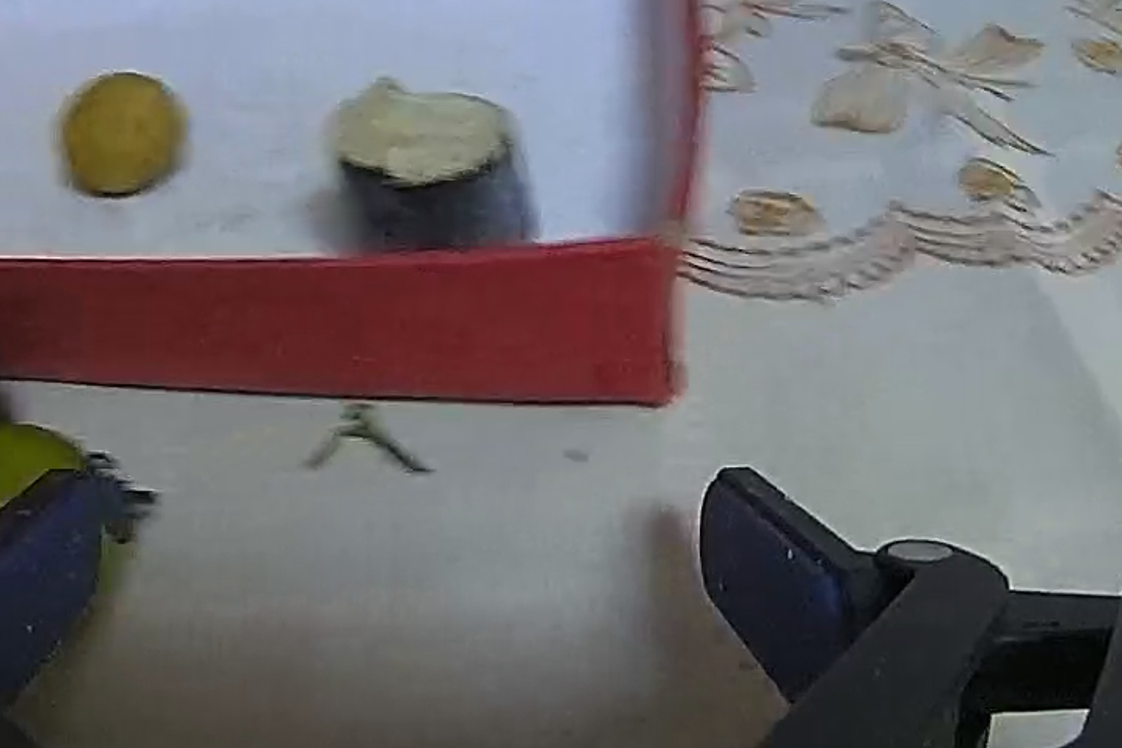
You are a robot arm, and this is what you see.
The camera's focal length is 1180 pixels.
- To be centred horizontally in the shot, must the yellow-green fruit at pixel 120,130 move to the right or to the left?
- Right
- Is the yellow-green fruit at pixel 120,130 narrower than 5 cm or not? Answer yes or no.
- Yes
